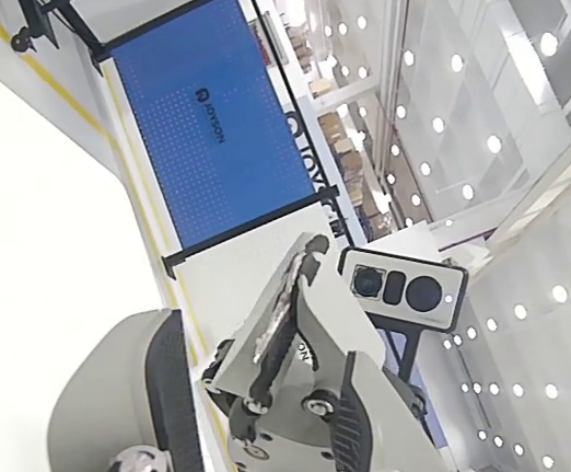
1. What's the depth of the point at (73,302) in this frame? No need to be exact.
Around 18 in
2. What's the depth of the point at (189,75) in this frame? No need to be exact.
Around 142 in
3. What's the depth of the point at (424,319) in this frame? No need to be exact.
Around 11 in
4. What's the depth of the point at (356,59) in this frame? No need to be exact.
Around 298 in
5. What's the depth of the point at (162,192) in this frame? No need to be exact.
Around 138 in
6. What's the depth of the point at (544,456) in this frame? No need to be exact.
Around 259 in
